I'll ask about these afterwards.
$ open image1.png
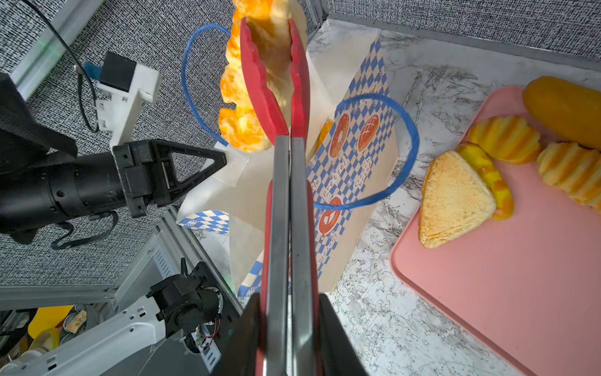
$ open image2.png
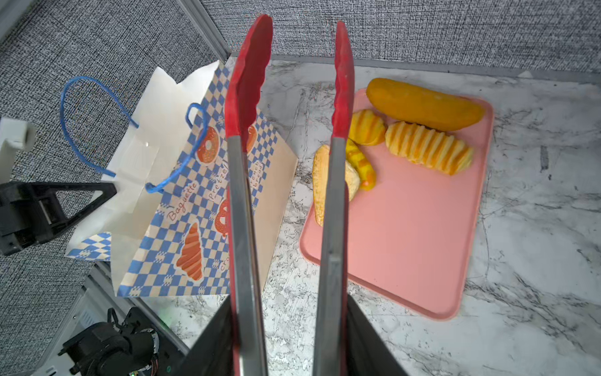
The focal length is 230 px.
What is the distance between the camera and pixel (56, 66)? 45.7 cm.
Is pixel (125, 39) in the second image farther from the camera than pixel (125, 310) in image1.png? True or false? True.
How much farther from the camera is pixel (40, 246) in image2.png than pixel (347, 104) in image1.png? 28.5 cm.
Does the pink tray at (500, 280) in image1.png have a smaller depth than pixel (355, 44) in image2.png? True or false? True.
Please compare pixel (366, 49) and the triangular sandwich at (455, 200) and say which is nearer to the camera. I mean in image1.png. Pixel (366, 49).
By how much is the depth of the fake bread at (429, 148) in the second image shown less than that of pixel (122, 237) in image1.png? 21.1 cm.
